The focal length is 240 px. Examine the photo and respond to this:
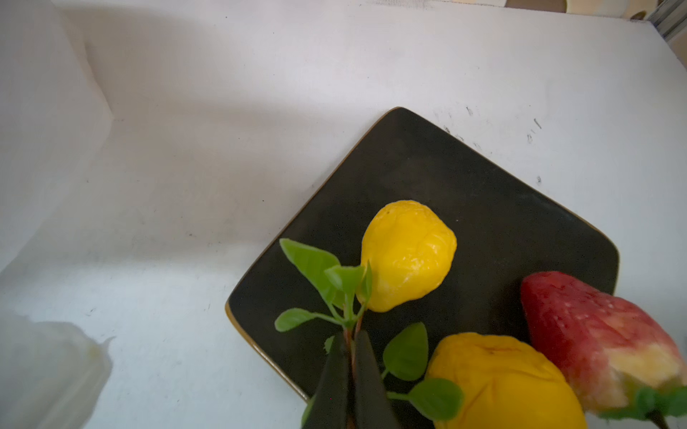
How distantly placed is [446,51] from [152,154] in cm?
32.2

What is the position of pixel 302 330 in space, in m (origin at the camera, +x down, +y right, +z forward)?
(0.067, -0.028, 0.141)

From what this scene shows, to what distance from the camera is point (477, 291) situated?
0.16 m

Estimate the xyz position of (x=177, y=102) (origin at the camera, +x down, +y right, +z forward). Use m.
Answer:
(-0.094, -0.166, 0.228)

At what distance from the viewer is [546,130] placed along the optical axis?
244 mm

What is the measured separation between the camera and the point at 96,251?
0.17 meters

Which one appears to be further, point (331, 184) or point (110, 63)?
point (110, 63)

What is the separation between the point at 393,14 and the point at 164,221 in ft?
1.11

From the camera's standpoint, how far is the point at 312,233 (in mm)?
165

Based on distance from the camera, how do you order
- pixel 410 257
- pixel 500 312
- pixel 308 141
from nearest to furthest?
pixel 410 257 < pixel 500 312 < pixel 308 141

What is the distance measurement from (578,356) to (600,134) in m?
0.24

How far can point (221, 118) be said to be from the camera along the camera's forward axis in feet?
0.73

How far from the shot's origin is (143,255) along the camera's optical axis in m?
0.17

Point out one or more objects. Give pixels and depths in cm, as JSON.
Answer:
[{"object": "dark tray", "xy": [464, 178], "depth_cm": 19.6}, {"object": "reddish fruit", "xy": [602, 334], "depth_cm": 11.5}, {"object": "yellow fruit", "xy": [409, 256], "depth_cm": 11.9}]

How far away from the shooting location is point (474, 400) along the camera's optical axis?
0.10 metres

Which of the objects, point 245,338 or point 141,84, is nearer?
point 245,338

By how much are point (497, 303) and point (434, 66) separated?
0.785 ft

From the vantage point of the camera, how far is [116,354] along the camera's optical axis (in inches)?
5.76
